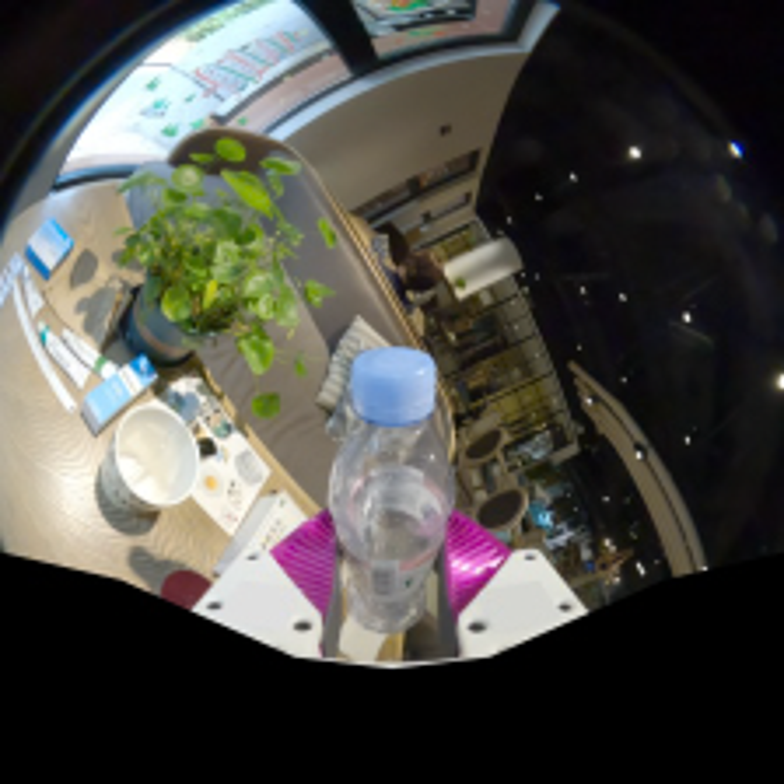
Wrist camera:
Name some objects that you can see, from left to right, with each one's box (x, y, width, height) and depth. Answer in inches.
1. green potted plant: [119, 136, 213, 238], 9.7 in
2. grey sofa: [126, 130, 294, 378], 37.3 in
3. white printed paper: [161, 378, 109, 158], 15.7 in
4. dark red round object: [161, 570, 49, 39], 9.3 in
5. striped pillow: [315, 315, 73, 98], 48.7 in
6. white printed paper: [340, 616, 48, 46], 16.4 in
7. white cylindrical lampshade: [444, 238, 78, 63], 179.5 in

